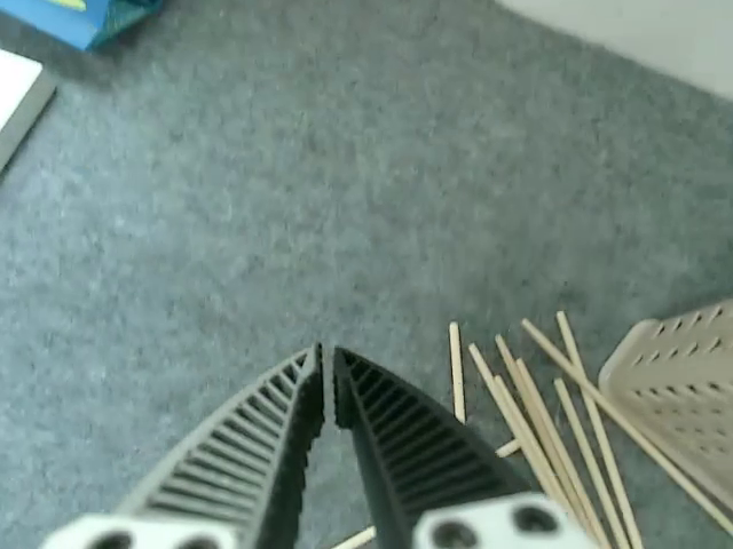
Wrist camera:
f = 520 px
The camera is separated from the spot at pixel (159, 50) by 14.8 in.
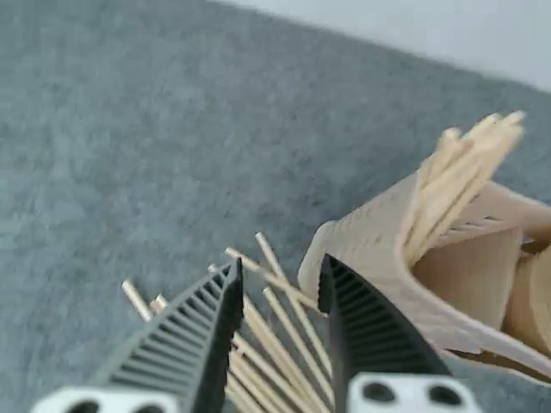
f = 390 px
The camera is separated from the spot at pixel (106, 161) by 12.2 in.
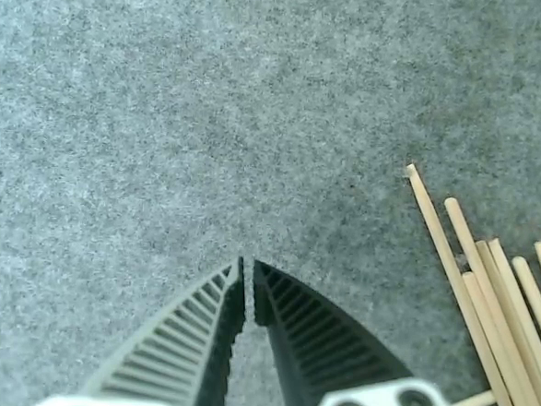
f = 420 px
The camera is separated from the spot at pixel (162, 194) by 7.8 in.
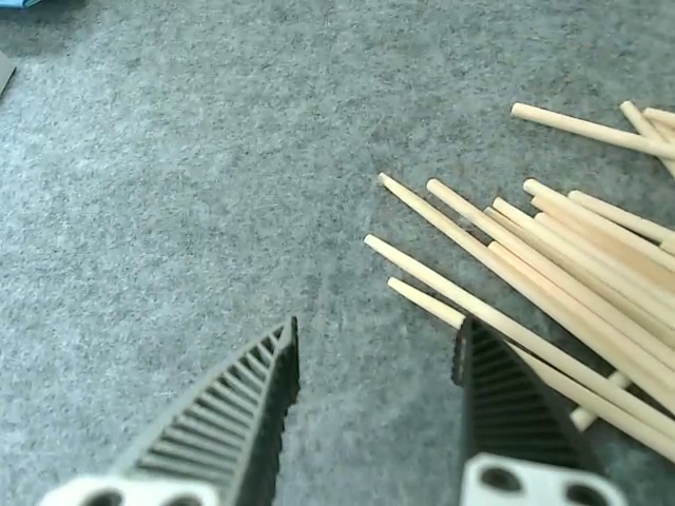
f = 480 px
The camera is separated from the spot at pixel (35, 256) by 9.4 in.
